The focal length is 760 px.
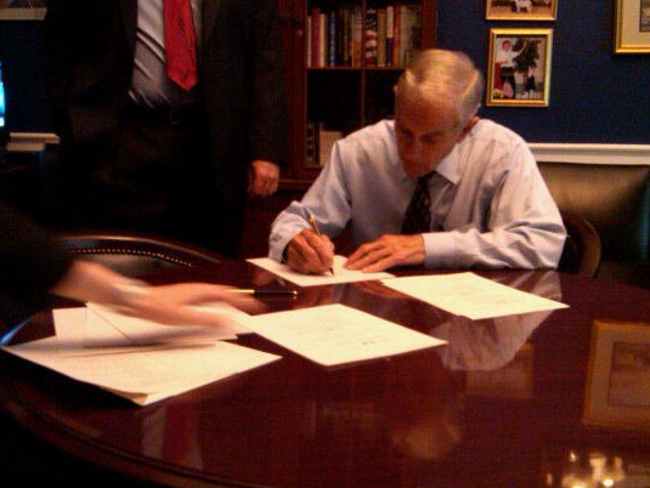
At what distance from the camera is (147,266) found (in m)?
1.73

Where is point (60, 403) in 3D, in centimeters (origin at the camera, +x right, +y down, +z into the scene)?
(-28, 17, 80)

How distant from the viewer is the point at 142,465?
0.66 meters

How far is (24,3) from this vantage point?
3.79 metres

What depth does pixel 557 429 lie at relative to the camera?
0.75 m

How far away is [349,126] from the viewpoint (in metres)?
3.31

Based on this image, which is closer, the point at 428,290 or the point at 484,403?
the point at 484,403

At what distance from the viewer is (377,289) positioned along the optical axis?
4.53ft

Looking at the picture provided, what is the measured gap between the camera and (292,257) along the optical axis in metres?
1.59

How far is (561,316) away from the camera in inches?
46.9

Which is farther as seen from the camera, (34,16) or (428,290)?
(34,16)

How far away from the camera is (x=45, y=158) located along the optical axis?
3.74 m

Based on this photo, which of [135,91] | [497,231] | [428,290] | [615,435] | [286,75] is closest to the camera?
[615,435]

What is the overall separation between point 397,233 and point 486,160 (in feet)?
0.97

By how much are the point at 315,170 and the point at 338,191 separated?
4.16 feet

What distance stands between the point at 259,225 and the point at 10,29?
174cm

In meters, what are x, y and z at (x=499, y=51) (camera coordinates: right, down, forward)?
(0.80, -0.88, 3.47)

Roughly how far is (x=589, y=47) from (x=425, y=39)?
83 cm

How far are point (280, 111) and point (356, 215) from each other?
52cm

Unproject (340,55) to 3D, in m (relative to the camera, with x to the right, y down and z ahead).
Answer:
(0.07, -0.81, 3.24)

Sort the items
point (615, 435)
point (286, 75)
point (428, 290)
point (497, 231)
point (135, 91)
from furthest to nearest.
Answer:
point (286, 75), point (135, 91), point (497, 231), point (428, 290), point (615, 435)

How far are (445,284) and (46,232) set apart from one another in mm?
785

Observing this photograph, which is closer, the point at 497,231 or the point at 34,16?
the point at 497,231
